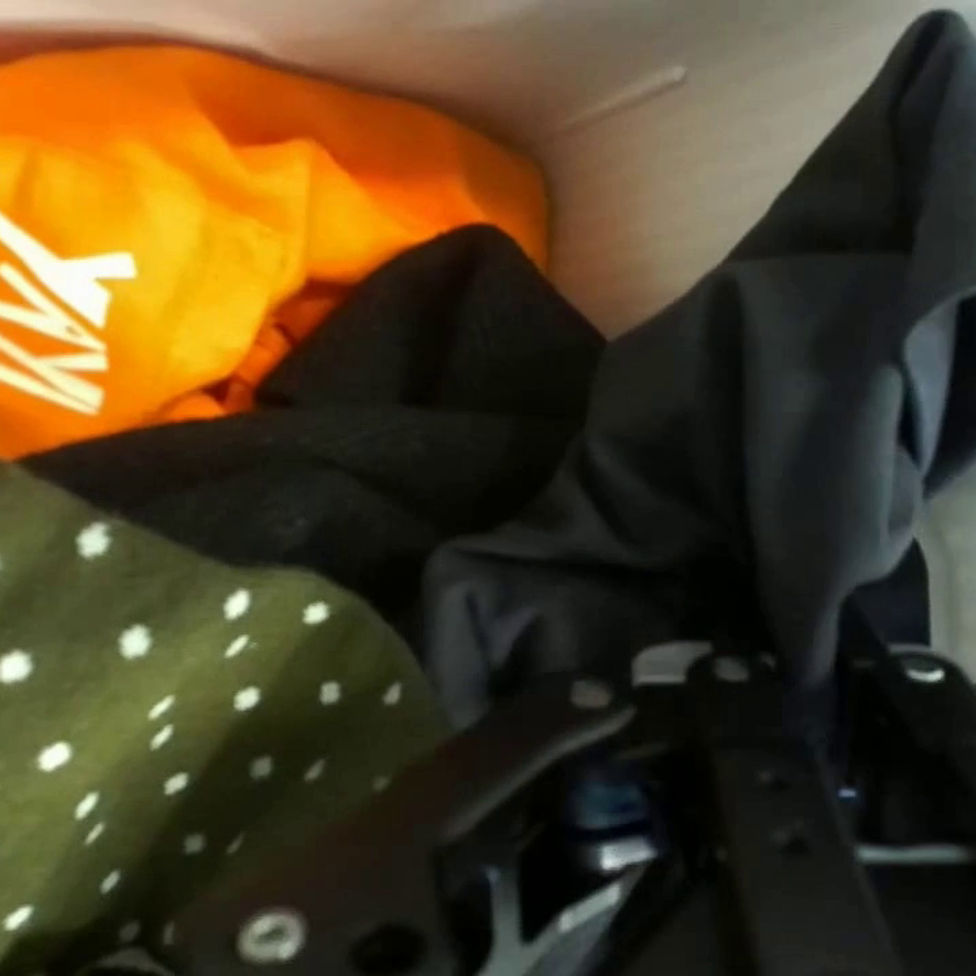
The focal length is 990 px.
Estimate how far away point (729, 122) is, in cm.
18.4
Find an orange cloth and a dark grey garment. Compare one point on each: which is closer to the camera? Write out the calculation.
Orange cloth: at (126, 205), depth ≈ 15.8 cm
Dark grey garment: at (903, 307), depth ≈ 12.9 cm
Compare the depths: 12.9 < 15.8
Answer: dark grey garment
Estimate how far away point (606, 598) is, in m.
0.149
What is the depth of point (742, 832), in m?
0.090
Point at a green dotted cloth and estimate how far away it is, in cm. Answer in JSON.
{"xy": [48, 706], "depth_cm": 13.1}
